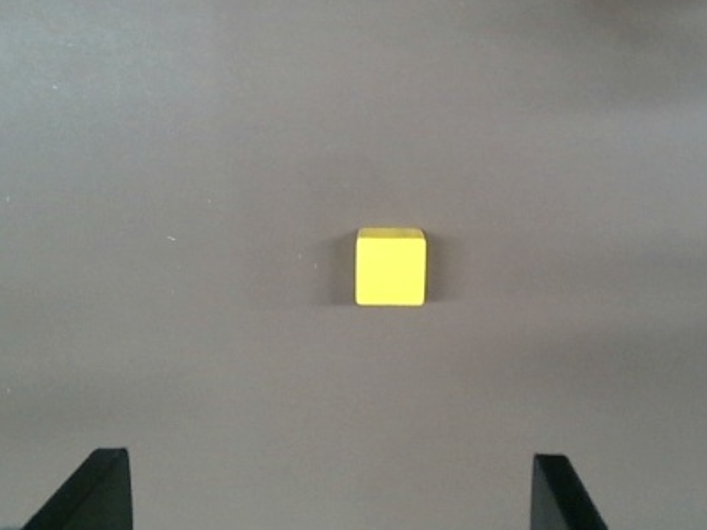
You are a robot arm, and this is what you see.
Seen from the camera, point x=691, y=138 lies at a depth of 20 inches.
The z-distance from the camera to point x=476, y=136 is 20 inches.
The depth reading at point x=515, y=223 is 21 inches.
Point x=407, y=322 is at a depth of 22 inches.
